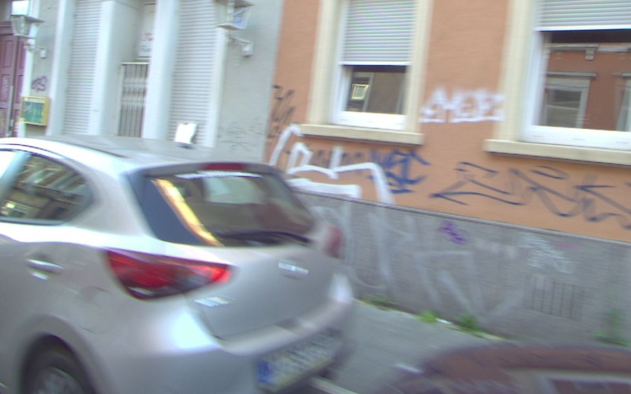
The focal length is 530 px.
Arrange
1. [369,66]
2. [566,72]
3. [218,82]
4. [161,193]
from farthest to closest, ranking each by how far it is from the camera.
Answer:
1. [566,72]
2. [218,82]
3. [369,66]
4. [161,193]

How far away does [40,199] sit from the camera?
10.2 feet

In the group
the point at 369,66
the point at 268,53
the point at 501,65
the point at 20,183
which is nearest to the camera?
the point at 20,183

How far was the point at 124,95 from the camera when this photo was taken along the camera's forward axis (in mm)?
8787

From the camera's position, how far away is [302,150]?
6269 mm

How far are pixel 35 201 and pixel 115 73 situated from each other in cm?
609

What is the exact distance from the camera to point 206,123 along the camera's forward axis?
742cm

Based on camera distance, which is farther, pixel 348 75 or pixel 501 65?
pixel 348 75

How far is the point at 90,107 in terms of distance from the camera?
8702 mm

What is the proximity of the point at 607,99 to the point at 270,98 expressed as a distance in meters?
5.80

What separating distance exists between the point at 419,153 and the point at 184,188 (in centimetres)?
324

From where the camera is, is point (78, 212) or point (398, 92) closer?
point (78, 212)

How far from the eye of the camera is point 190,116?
7708 millimetres

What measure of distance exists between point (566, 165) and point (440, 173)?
3.89 feet

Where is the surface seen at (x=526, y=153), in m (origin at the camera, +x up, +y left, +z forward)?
(0.38, -1.94, 4.77)

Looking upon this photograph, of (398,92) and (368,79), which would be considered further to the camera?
(398,92)

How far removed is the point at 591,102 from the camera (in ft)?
28.4

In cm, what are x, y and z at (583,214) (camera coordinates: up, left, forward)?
(-15, -235, 454)

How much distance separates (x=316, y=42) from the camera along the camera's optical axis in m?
6.18

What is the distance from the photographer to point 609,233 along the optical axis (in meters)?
4.42

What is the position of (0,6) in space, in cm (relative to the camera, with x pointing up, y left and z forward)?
(377, 643, 1136)

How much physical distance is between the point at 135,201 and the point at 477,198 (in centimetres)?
349

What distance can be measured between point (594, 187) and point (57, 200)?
4104 mm
